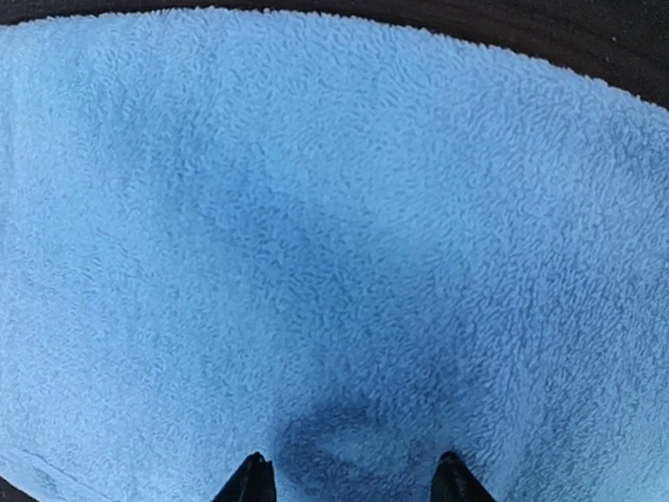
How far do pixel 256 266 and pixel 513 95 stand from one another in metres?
0.069

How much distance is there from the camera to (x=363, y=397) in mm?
92

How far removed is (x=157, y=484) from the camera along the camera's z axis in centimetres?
10.6

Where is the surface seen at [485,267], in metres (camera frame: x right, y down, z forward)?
(0.033, 0.004, 0.086)

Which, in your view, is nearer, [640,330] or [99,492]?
[640,330]

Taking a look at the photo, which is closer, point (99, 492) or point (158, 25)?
point (158, 25)

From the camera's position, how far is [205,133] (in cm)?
9.2

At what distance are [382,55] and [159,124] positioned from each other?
0.184 feet

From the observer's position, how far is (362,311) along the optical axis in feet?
0.297

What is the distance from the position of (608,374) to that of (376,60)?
95 millimetres

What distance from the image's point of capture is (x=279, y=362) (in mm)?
94

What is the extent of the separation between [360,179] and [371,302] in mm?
27

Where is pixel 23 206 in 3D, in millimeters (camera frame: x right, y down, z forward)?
(-97, -14, 101)

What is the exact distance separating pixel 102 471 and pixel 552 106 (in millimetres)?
167

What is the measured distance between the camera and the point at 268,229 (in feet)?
0.299

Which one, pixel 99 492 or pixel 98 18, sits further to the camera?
pixel 99 492

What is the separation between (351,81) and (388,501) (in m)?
0.106

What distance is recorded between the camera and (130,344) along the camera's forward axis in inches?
3.93

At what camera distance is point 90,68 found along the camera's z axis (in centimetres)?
9.3

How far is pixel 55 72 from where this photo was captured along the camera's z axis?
0.310 feet

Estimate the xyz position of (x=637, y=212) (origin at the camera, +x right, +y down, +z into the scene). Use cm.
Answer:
(7.1, -0.9, 7.7)
